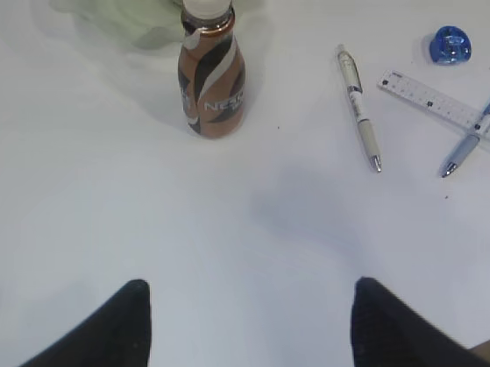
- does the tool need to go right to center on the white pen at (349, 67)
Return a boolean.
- True
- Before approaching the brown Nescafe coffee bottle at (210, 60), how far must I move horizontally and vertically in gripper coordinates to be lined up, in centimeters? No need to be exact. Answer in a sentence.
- The sideways and vertical offset from the gripper's axis to the brown Nescafe coffee bottle at (210, 60) is 3 centimeters to the left and 5 centimeters up.
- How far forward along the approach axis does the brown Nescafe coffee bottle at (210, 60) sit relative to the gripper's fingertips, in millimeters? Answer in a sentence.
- The fingertips would come level with the brown Nescafe coffee bottle at (210, 60) after a forward move of 225 millimeters.
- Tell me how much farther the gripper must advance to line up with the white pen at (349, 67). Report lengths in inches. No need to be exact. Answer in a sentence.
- The axial distance from the jaws to the white pen at (349, 67) is 14 inches.
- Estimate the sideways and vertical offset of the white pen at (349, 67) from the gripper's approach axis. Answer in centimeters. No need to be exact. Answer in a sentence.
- Aligning the claw with the white pen at (349, 67) in the gripper's frame takes 10 centimeters to the right and 4 centimeters up.
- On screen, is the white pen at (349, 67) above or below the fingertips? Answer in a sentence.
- The white pen at (349, 67) appears above the fingertips in the photo.
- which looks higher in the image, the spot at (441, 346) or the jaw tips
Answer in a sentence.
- In the image, the jaw tips appear higher than the spot at (441, 346).
